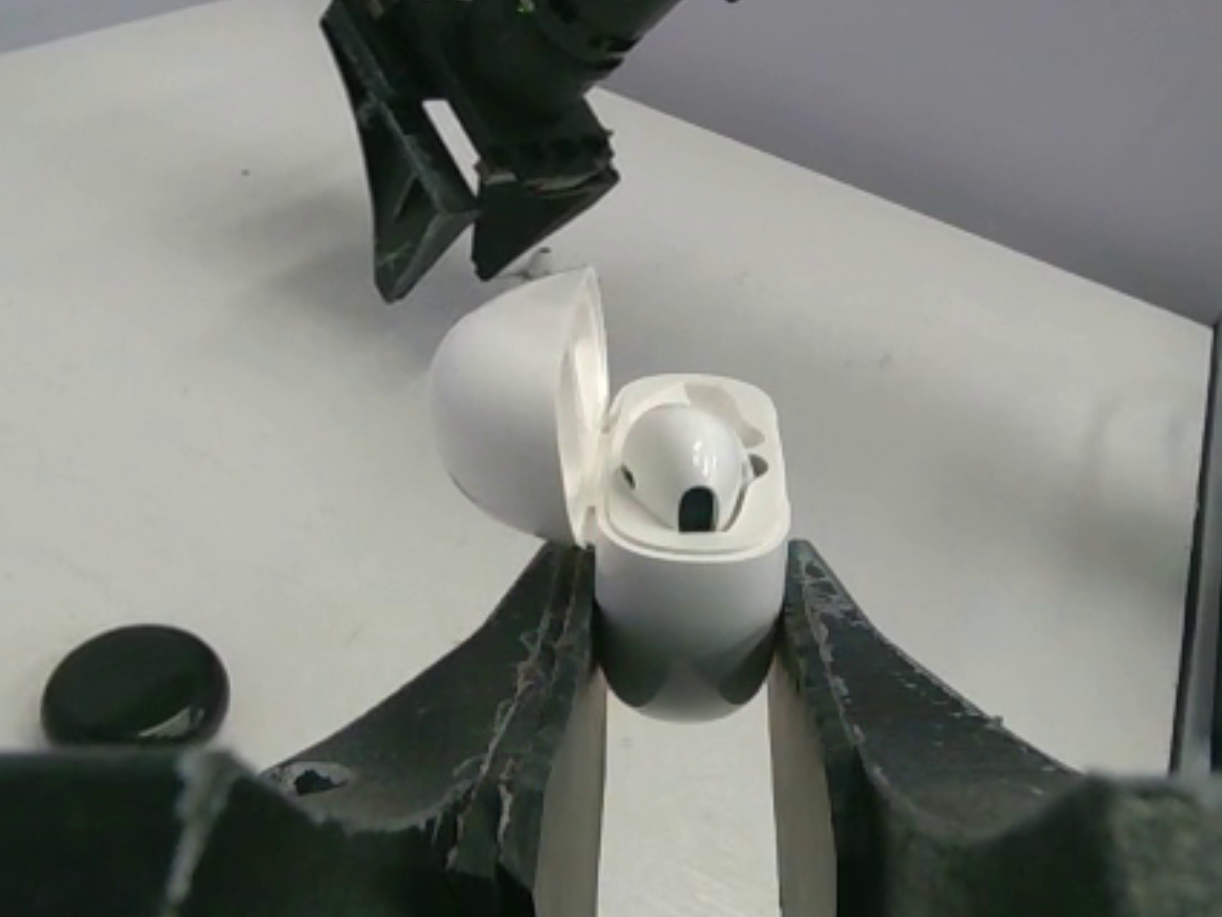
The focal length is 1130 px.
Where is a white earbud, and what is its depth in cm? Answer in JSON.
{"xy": [685, 469], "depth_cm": 11.9}
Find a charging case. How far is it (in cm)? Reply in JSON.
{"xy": [533, 426], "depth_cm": 11.4}
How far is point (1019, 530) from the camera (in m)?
0.500
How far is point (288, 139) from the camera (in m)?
0.642
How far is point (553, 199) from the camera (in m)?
0.505
